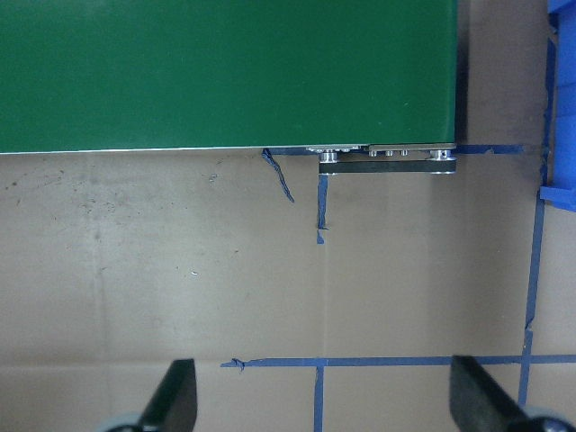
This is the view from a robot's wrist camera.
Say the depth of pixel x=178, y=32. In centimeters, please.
36.3
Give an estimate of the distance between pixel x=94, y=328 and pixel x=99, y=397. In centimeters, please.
8.3
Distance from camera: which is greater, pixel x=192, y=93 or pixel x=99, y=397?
pixel x=99, y=397
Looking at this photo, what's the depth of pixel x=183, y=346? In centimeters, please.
47.4
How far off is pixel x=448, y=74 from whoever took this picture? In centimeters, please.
37.0
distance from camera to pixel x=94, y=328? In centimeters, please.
46.9
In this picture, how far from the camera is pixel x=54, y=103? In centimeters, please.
36.8
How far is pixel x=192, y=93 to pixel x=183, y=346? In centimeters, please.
27.9
